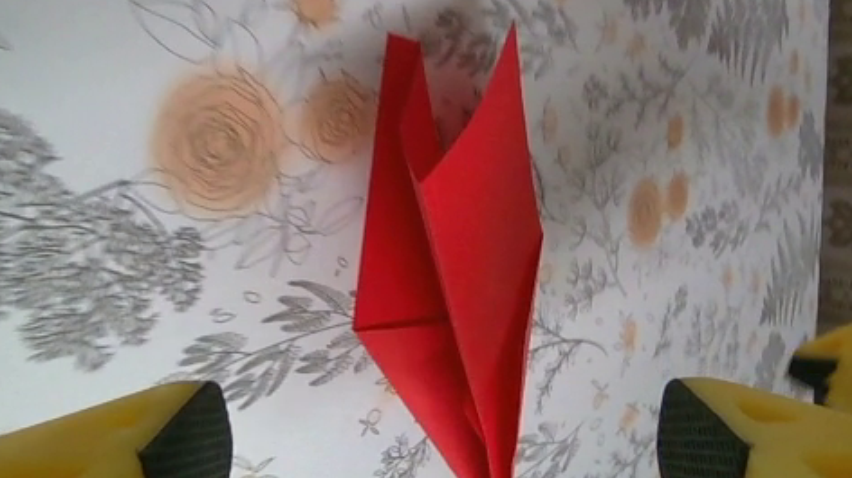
distance, fingertips to the red paper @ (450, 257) (m)	0.136
